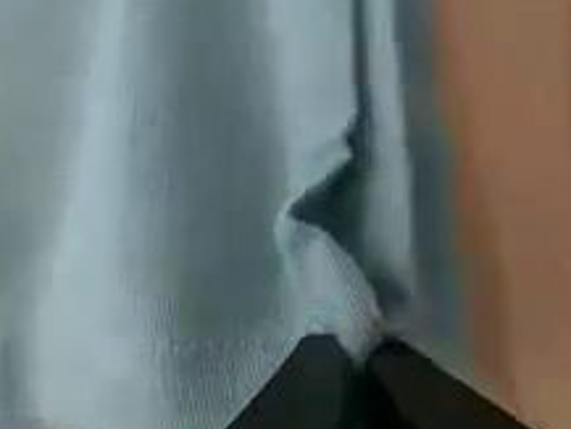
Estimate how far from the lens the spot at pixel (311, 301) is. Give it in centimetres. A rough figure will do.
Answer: It's 13 centimetres away.
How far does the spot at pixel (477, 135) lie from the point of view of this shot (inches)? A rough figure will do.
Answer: Its depth is about 5 inches.
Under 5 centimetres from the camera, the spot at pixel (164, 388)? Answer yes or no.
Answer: no
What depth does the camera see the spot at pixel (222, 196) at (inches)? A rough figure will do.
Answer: Around 5 inches.
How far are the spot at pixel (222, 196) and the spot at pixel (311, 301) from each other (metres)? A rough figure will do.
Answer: Somewhere around 0.02 metres.
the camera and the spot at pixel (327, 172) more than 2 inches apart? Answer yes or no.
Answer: yes
